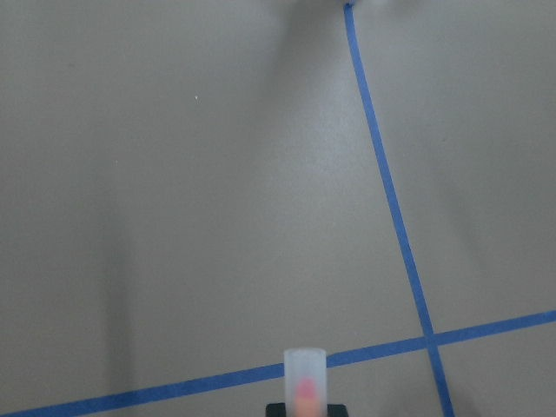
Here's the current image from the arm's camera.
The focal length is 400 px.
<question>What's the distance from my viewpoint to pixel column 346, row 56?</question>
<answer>42.4 centimeters or so.</answer>
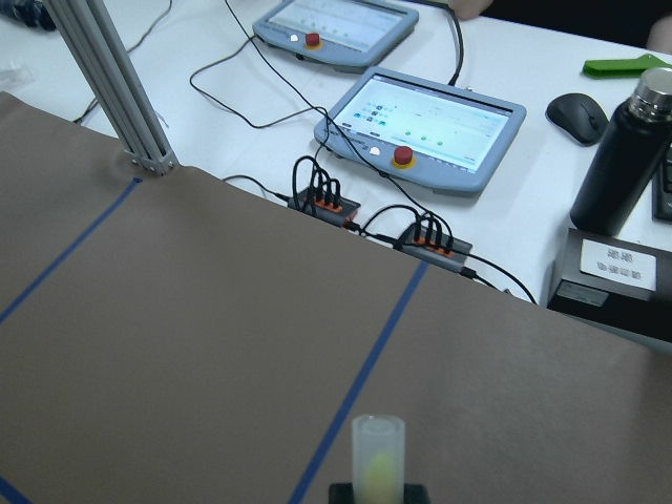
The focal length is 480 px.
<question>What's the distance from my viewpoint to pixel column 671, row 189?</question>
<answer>64.0 centimeters or so.</answer>
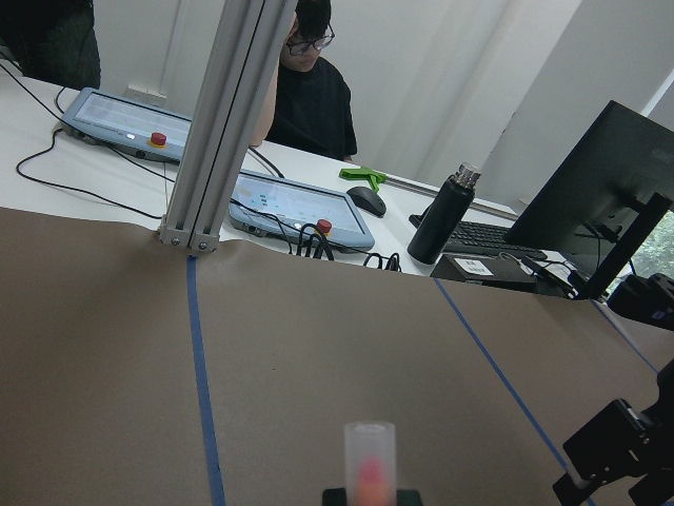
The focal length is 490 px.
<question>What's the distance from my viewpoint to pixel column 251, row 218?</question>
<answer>87.7 centimeters or so.</answer>
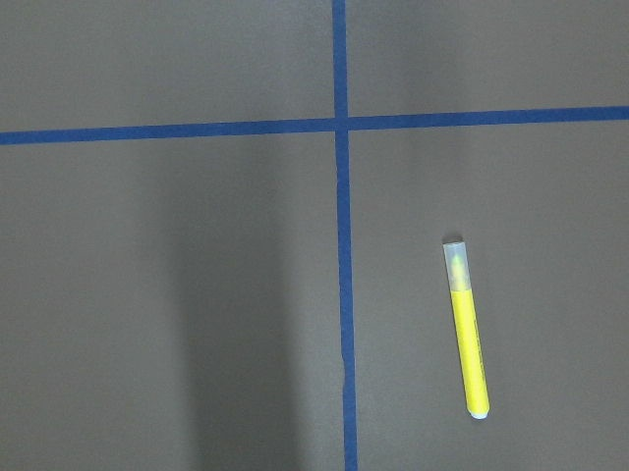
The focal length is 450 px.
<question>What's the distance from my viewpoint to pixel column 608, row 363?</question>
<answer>34.4 centimeters or so.</answer>
